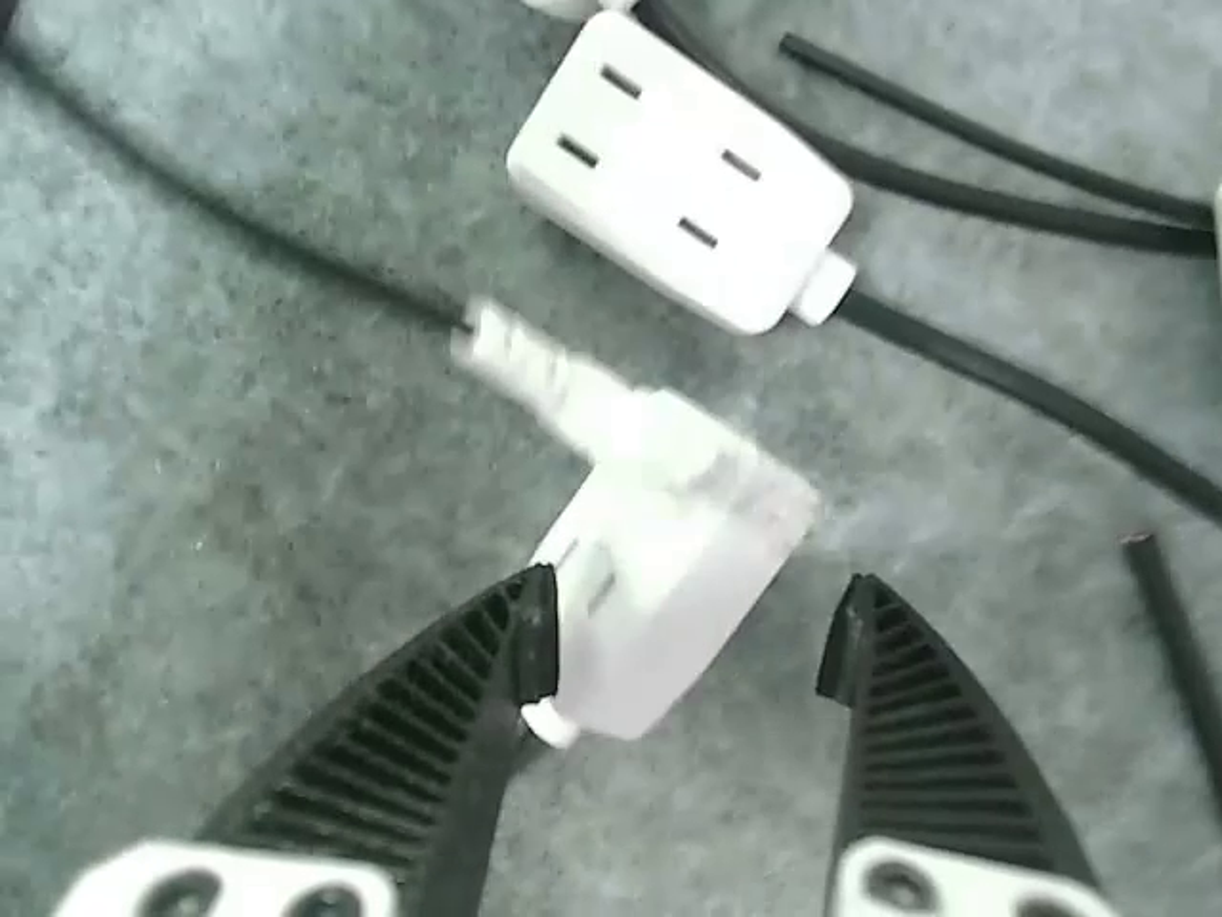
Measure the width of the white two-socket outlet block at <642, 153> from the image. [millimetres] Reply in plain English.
About 30 millimetres across.
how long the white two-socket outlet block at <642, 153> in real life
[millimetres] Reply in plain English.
My estimate is 48 millimetres.
